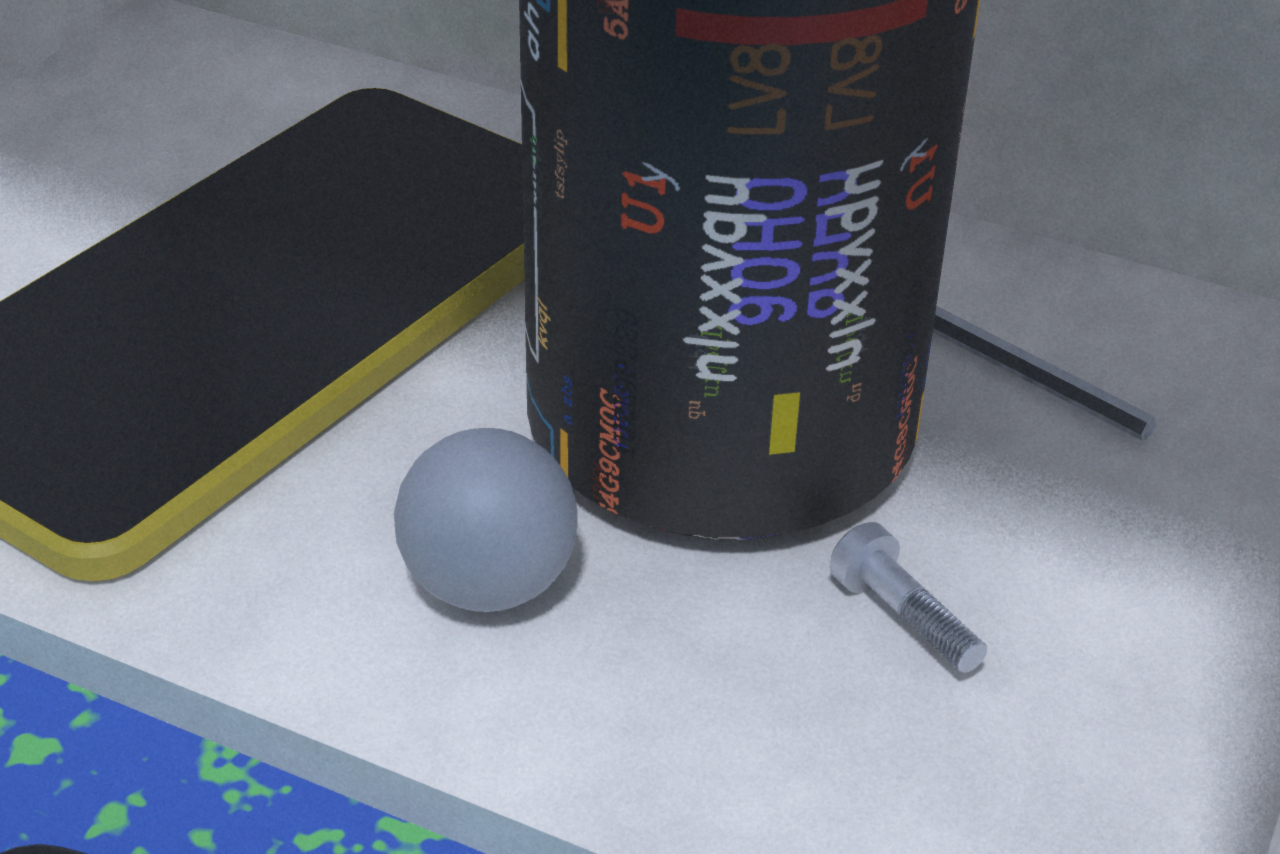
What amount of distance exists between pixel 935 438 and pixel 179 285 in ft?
0.469

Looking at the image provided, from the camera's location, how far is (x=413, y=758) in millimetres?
300

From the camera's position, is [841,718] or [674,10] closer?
[674,10]

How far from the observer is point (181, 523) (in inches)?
13.10

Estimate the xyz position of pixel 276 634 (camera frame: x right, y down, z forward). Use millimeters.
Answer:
(-58, 33, 319)

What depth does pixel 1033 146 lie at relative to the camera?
0.399 meters

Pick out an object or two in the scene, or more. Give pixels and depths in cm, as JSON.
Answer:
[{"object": "bolt", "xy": [882, 573], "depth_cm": 32.1}]

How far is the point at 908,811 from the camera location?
29.5 cm

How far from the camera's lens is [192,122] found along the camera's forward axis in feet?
1.433

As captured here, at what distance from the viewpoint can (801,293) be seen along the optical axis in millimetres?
300

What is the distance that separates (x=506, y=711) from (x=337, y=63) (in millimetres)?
202

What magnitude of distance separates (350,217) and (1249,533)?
0.588 feet

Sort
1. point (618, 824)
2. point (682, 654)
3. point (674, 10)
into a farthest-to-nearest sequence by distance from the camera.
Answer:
point (682, 654), point (618, 824), point (674, 10)

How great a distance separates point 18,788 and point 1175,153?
23.8 cm

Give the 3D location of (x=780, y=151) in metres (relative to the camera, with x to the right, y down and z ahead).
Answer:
(0.020, -0.039, 0.283)

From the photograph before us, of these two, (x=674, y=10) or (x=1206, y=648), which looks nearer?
(x=674, y=10)

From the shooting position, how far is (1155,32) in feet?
1.225

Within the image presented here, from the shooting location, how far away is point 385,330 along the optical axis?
0.368 metres
